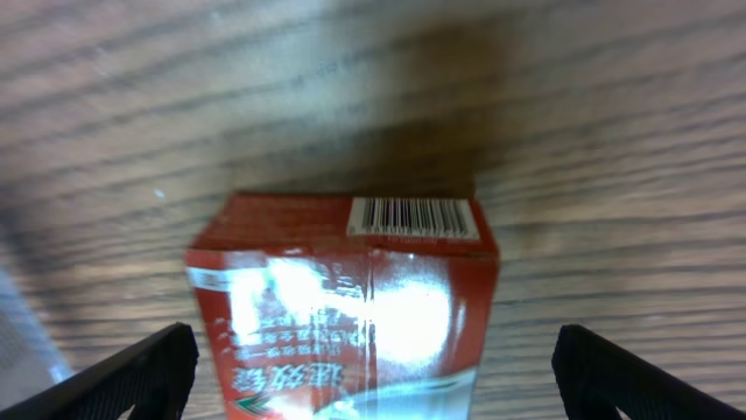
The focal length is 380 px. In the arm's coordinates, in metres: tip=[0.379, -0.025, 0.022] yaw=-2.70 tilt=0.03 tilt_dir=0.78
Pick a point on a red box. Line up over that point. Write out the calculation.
Red box: pixel (343, 281)
Going straight down, the gripper lands at: (368, 347)
Error right in the picture: about -0.006 m
Error up in the picture: about 0.022 m
Picture right, in the arm's axes = (cos(yaw), sin(yaw)) = (cos(-2.70), sin(-2.70)) = (-0.904, -0.427)
Picture up, in the arm's axes = (-sin(yaw), cos(yaw)) = (0.427, -0.904)
Move = error right * picture right + error up * picture up = -0.006 * (-0.904, -0.427) + 0.022 * (0.427, -0.904) = (0.015, -0.017) m
New position = tip + move = (0.379, -0.025) + (0.015, -0.017) = (0.394, -0.042) m
Distance to move = sqrt(0.015^2 + (-0.017)^2) = 0.023 m
Lined up already (within 0.02 m)? 0.023 >= 0.02, so no
